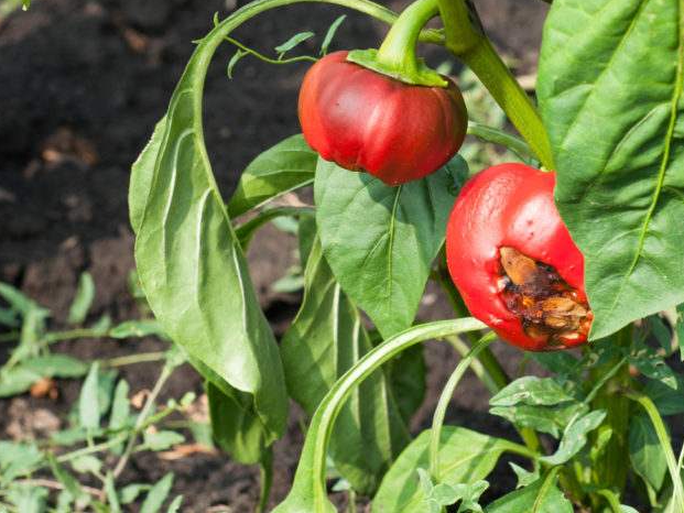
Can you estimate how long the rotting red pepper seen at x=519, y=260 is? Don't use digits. six centimetres
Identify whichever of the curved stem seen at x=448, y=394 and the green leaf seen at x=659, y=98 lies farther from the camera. the curved stem
